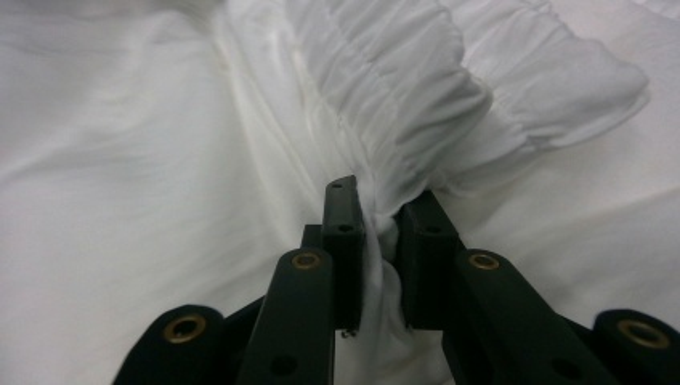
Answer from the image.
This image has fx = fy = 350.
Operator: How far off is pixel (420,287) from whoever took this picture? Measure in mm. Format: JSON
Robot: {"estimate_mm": 76}
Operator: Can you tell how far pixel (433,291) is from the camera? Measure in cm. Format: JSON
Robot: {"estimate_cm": 7.6}
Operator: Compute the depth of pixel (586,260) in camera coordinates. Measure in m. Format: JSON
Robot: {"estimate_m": 0.105}
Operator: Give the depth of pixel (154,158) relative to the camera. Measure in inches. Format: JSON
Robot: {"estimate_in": 6.5}
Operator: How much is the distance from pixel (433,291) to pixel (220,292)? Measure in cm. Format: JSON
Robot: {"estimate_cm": 7.9}
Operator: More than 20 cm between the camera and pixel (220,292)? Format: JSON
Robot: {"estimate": false}
